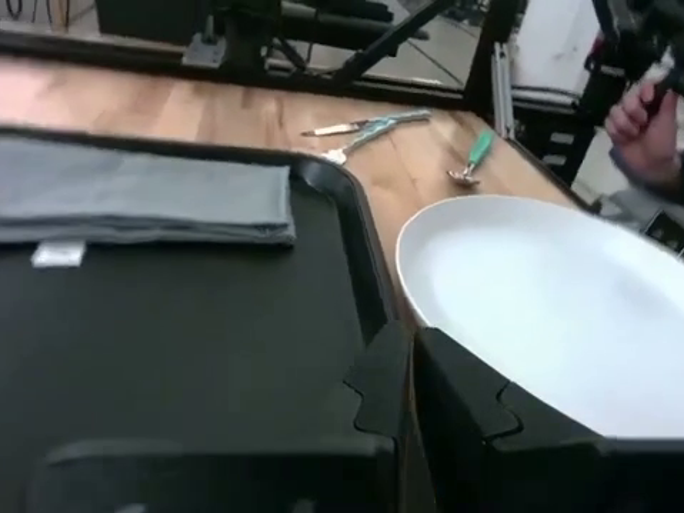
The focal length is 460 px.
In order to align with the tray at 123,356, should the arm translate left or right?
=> That's left.
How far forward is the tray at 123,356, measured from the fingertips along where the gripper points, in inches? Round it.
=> Something like 4 in.
